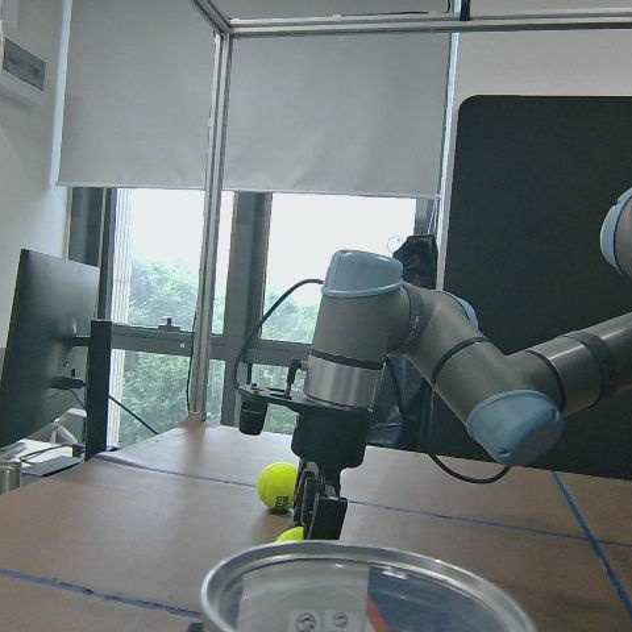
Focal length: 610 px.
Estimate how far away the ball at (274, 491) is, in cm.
85.4
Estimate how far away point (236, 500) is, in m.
0.897
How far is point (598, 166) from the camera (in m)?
2.180
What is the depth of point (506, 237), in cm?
221.7
